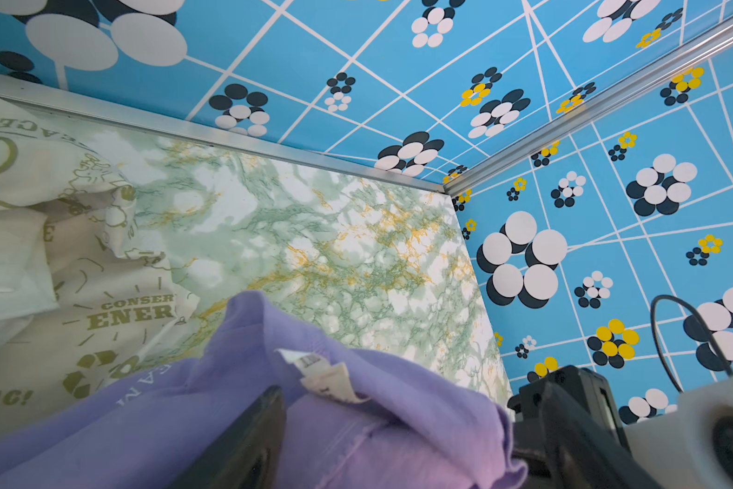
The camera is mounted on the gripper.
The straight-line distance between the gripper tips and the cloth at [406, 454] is 0.02 m.
